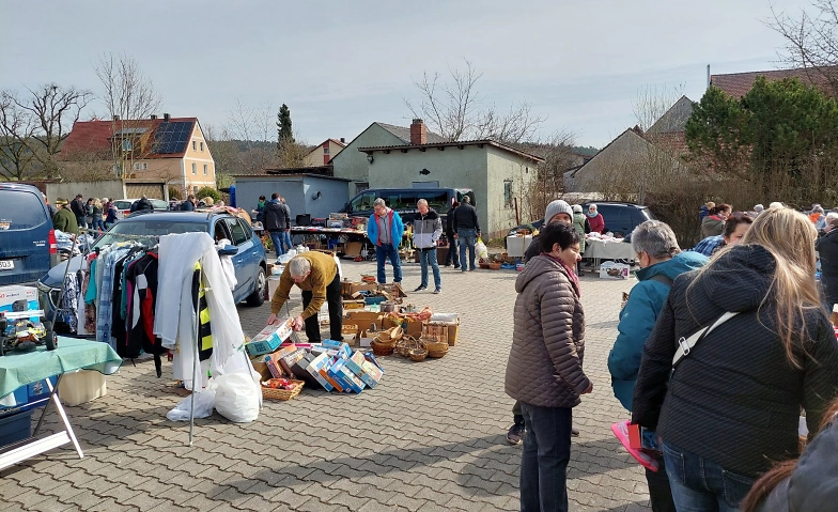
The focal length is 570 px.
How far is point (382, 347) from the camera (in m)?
7.39
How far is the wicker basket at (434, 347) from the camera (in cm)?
725.0
